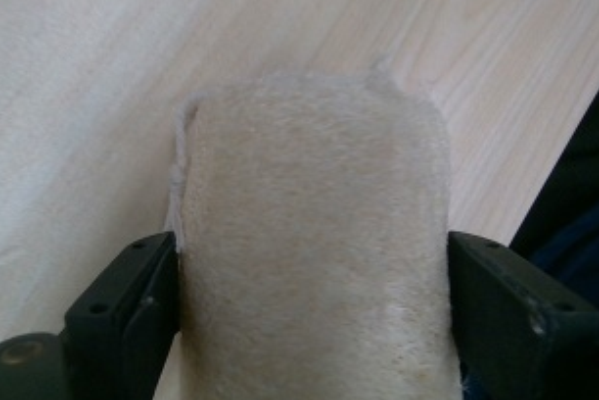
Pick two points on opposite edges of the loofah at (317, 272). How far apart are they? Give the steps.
Actual span ≈ 5.4 cm
Opposite edges: (182, 280), (446, 266)
Span in the image = √((446 - 182)² + (280 - 266)²) = 264 px
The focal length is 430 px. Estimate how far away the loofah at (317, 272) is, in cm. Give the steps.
Depth = focal length · actual span / span in the image = 430 · 5.4 / 264 = 8.8 cm
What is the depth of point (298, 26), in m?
0.126
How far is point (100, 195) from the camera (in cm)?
11.4
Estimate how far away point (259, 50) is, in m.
0.123
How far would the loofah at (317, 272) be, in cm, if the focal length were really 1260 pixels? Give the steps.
Depth = focal length · actual span / span in the image = 1260 · 5.4 / 264 = 25.8 cm
